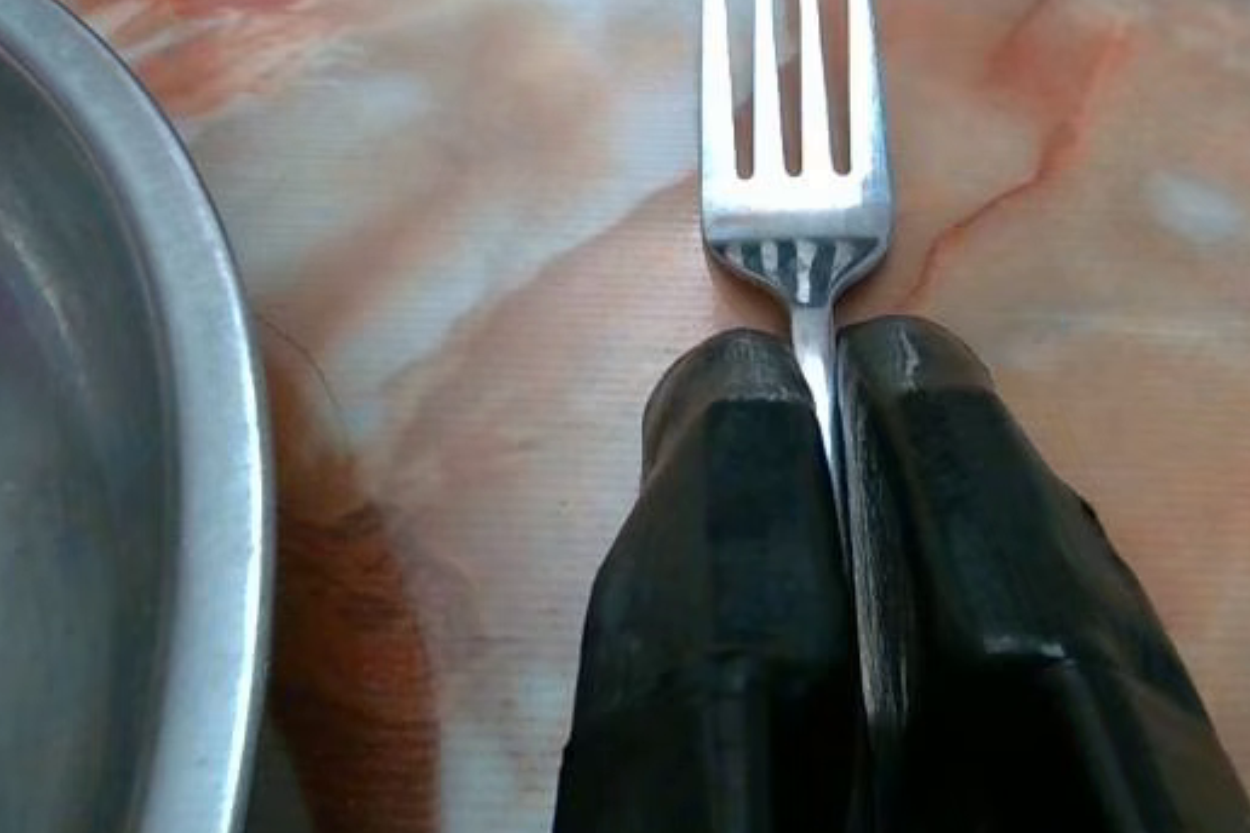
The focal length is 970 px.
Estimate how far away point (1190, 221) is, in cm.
12.8
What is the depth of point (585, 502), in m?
0.102
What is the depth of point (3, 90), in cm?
9.0
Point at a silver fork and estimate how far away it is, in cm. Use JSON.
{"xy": [805, 231], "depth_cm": 12.2}
